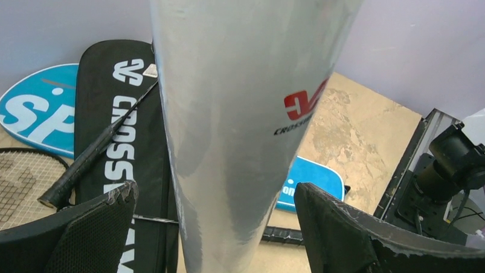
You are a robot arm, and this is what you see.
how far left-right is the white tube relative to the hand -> right: 1.1 cm
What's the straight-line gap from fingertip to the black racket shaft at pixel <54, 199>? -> approximately 35.0 cm
